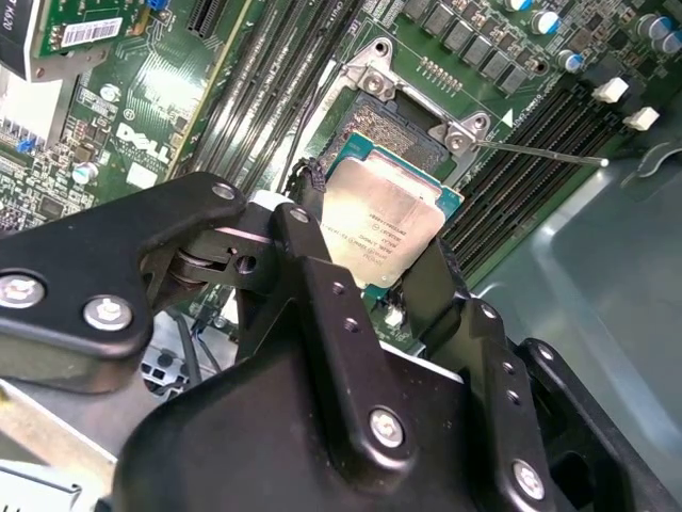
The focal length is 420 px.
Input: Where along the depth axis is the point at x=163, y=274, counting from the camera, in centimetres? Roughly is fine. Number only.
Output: 10
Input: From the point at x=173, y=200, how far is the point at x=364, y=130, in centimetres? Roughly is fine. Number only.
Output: 12
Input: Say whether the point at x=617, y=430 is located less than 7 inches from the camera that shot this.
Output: Yes.
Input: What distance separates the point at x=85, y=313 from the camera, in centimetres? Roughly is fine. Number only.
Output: 6
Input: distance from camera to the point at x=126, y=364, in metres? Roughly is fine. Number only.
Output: 0.06
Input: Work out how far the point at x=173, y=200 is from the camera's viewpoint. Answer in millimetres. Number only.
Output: 95
